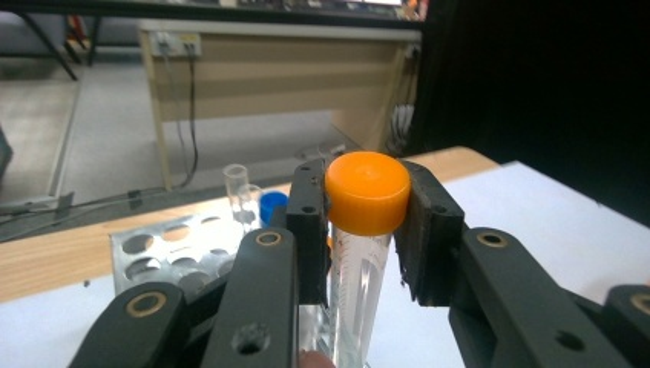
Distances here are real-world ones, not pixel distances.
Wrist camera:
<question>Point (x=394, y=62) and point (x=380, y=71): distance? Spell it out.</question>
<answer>eight centimetres</answer>
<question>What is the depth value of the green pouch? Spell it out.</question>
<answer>can't see any green pouch</answer>
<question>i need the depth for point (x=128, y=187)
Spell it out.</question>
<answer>one hundred fifty-three centimetres</answer>
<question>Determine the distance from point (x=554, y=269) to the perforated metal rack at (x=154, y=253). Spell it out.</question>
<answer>thirty-seven centimetres</answer>
